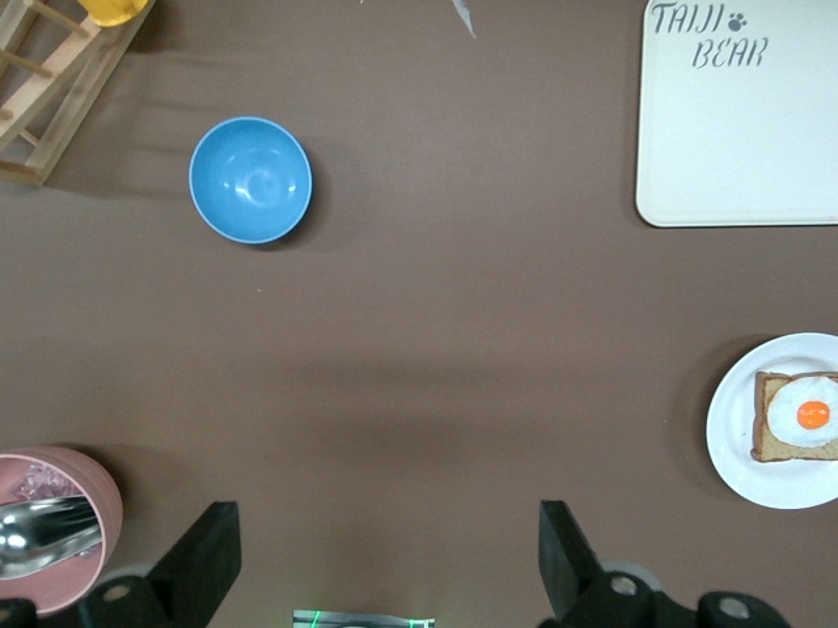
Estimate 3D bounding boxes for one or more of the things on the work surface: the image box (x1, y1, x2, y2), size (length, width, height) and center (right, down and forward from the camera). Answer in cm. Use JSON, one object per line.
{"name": "blue bowl", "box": [189, 116, 312, 245], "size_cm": [13.4, 12.5, 4.8], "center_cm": [-18.8, -15.0, 58.3]}

